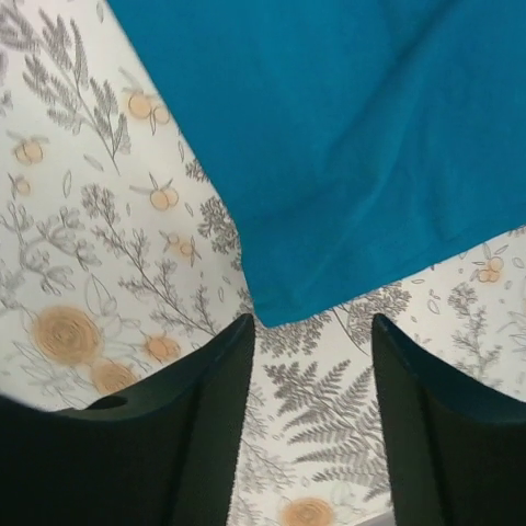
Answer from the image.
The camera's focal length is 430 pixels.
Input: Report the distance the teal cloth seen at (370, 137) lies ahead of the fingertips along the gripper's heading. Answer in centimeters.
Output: Something like 11.6 centimeters.
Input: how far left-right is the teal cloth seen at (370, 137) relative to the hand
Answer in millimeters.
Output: 30 millimeters to the right to line up with the teal cloth seen at (370, 137).
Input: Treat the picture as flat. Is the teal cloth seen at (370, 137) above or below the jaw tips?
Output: The teal cloth seen at (370, 137) appears above the jaw tips in the picture.
